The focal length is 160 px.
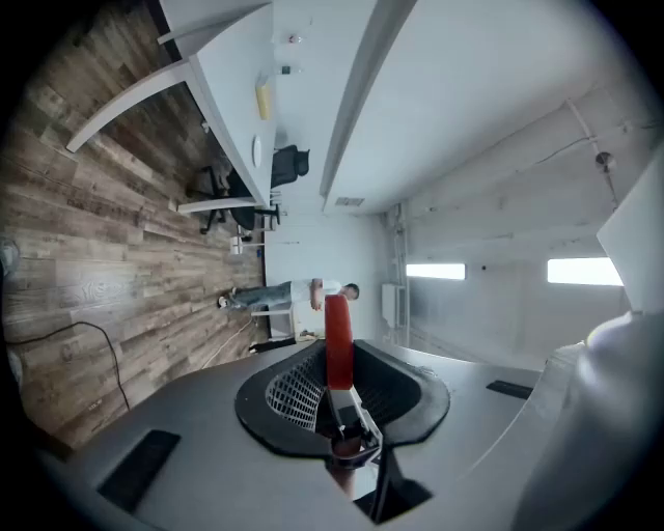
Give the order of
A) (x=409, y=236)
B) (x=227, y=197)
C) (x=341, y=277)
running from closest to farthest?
1. (x=227, y=197)
2. (x=409, y=236)
3. (x=341, y=277)

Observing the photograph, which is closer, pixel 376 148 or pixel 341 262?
pixel 376 148

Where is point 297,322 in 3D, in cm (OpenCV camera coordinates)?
(-87.2, 131.5, 345.8)

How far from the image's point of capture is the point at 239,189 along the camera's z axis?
1.09 meters

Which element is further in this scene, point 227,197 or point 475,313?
point 475,313

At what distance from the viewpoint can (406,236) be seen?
2893 mm

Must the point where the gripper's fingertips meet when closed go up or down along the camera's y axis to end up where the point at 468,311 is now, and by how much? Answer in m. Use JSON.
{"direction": "down", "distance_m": 0.663}

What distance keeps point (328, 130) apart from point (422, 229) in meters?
2.38

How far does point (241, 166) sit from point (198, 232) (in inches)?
41.16

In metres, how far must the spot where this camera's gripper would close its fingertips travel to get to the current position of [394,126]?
1.83

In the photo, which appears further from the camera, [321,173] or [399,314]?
[399,314]

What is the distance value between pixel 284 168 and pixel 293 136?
39.4 centimetres

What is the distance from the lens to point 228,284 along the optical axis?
1763 millimetres

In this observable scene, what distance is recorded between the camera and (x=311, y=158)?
6.034 ft

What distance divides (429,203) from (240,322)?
138.79 inches

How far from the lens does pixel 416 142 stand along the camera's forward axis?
1356 millimetres

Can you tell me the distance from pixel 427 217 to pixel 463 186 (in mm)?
931

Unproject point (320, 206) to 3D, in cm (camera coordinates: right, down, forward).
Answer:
(-32.7, -128.4, 331.4)

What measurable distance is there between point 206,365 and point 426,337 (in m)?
3.56

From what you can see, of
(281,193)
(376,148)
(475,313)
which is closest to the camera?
(376,148)

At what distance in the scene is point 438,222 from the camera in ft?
7.83

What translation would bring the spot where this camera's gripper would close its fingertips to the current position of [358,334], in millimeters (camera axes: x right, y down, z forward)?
(573, 1666, 3575)

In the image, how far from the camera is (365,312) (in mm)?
3731

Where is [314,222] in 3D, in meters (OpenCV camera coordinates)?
(-0.464, -0.992, 3.536)

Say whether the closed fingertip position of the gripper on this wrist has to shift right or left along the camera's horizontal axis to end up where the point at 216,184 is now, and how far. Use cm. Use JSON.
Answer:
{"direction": "left", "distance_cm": 114.5}

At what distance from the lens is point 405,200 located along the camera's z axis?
2953 mm

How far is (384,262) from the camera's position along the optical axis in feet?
12.61
